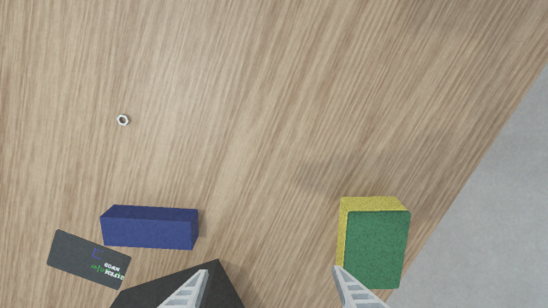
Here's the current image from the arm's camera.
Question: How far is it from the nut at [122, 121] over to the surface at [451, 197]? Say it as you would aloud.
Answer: Thirty-five centimetres.

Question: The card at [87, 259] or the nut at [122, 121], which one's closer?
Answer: The nut.

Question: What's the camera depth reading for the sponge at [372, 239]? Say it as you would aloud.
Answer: Twenty-six centimetres.

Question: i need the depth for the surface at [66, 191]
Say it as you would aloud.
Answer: Twenty-eight centimetres.

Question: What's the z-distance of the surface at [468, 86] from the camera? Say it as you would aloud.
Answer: Twenty-five centimetres.

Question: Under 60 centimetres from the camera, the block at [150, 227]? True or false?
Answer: True.

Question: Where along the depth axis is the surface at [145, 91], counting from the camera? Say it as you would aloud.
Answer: Twenty-five centimetres.

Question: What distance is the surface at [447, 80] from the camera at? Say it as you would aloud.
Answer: Twenty-five centimetres.

